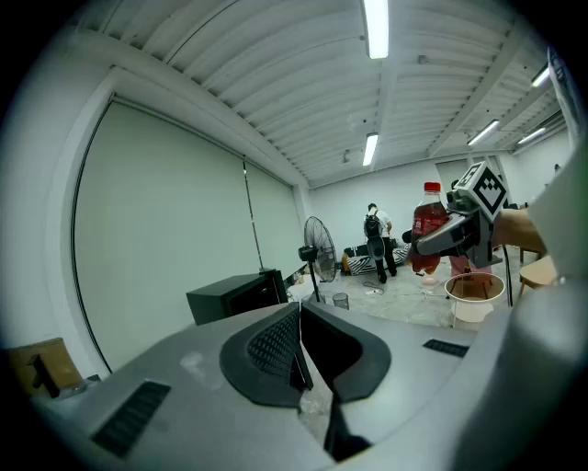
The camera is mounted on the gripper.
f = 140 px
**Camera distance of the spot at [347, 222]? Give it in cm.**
It's roughly 379.1 cm from the lens.

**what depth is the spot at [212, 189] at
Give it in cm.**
Maybe 123.6 cm.

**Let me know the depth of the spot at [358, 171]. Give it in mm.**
I'd say 3455 mm.

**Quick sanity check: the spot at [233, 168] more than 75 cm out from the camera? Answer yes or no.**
yes

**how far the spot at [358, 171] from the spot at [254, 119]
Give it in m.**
It comes to 3.053 m.

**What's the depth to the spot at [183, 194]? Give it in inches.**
The camera is 37.0 in from the spot at [183, 194].

